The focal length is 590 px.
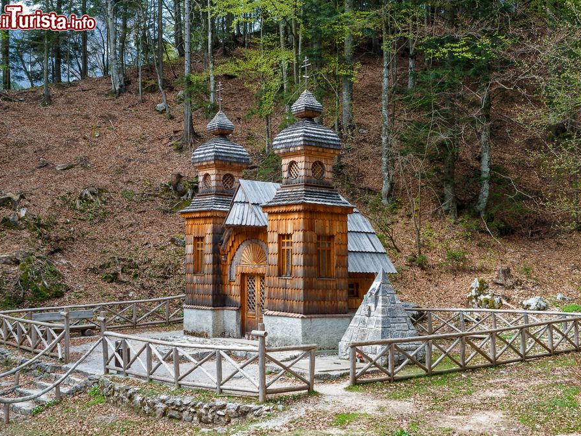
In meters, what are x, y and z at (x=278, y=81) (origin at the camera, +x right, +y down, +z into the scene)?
(-0.57, -6.47, 28.00)

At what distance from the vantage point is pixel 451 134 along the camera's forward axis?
25.5 meters

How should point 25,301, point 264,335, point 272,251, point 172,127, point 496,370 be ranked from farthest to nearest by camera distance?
point 172,127
point 25,301
point 272,251
point 496,370
point 264,335

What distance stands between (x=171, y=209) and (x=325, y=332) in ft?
46.1

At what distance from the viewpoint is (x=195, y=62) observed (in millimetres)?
46186

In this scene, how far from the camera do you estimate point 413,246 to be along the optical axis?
981 inches

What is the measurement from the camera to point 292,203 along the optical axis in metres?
16.1

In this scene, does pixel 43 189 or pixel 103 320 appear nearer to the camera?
pixel 103 320

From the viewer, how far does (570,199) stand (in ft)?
88.9

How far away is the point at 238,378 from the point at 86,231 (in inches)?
582

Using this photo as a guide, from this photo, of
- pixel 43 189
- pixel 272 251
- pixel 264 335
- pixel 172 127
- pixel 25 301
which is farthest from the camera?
pixel 172 127

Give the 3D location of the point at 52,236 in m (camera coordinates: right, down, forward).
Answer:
(-9.88, 0.76, 24.41)

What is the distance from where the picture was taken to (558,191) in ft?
89.7

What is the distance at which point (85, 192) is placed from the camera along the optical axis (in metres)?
27.4

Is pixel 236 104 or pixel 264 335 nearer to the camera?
pixel 264 335

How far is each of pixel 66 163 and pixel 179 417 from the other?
22.3 meters

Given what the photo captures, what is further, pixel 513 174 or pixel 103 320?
pixel 513 174

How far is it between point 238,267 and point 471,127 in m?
14.1

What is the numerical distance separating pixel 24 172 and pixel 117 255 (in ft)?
27.7

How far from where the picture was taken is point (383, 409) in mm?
10523

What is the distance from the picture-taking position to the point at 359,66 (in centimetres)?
2655

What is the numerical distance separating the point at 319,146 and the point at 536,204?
1415 centimetres

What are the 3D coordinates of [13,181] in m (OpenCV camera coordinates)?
(-13.17, -1.73, 27.94)
